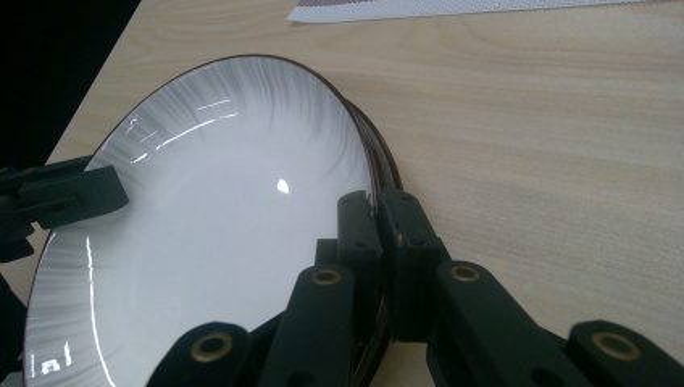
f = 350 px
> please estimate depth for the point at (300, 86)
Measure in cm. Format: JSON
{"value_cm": 17.8}
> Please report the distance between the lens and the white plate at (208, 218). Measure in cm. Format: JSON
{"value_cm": 19.8}
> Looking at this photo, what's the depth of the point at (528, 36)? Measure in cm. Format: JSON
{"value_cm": 15.9}
